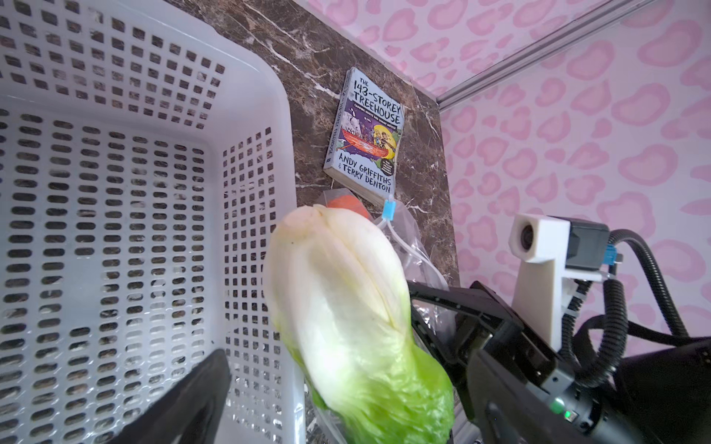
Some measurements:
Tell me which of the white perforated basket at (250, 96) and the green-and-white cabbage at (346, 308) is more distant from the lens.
the white perforated basket
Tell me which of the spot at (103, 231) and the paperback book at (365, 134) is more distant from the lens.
the paperback book at (365, 134)
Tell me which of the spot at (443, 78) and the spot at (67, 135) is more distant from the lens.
the spot at (443, 78)
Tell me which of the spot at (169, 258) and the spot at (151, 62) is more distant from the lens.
the spot at (169, 258)
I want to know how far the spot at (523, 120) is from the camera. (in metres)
around 0.613 m
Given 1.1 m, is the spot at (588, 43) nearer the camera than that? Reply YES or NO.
YES
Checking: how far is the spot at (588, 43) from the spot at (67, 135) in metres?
around 0.858 m
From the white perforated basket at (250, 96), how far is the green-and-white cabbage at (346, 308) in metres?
around 0.195 m
